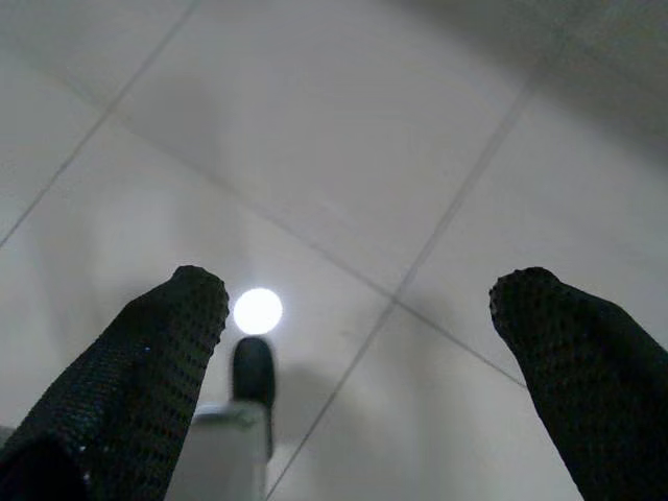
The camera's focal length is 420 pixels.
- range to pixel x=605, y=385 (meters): 0.070
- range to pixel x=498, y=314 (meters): 0.097
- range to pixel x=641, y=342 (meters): 0.064
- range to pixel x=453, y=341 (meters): 0.630
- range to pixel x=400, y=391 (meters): 0.623
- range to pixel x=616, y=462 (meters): 0.067
